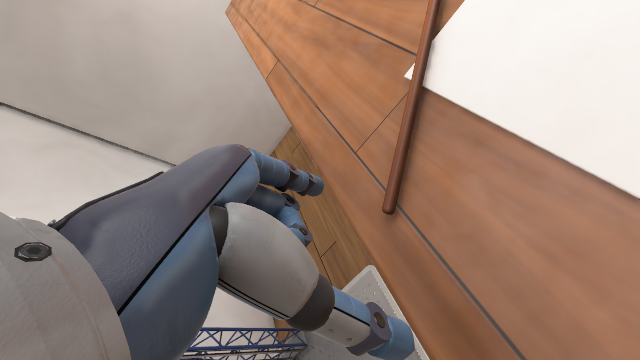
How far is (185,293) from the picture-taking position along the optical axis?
0.06 m

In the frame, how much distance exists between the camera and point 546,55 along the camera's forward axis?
18.6cm

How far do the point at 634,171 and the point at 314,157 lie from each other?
0.26 meters

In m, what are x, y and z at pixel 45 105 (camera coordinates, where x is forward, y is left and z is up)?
(1.401, 1.375, 0.373)

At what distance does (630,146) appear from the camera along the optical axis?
14.2 cm

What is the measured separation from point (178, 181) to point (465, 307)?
178mm

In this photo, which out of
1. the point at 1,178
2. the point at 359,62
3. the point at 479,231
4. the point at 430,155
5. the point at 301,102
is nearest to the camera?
the point at 479,231

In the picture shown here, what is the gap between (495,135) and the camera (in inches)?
7.68

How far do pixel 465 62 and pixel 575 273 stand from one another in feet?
0.55

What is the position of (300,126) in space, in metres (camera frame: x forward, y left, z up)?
(0.389, 0.027, 0.074)

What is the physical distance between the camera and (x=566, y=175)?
0.522ft

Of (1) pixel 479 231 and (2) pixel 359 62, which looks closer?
(1) pixel 479 231

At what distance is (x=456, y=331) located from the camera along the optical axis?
0.564ft

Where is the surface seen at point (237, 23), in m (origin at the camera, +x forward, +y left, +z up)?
(0.884, 0.261, 0.494)

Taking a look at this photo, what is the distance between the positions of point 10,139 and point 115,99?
1.484 feet

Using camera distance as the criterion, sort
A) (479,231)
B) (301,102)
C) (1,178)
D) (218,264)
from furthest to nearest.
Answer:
(1,178) > (301,102) > (479,231) > (218,264)

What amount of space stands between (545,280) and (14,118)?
2005mm

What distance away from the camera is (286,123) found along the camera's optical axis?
1.93 m

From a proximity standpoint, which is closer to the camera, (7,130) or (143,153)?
(7,130)

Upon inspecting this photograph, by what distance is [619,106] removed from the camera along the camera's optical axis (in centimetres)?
15.1

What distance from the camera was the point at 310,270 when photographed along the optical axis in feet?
0.28

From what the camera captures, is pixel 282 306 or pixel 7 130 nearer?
pixel 282 306
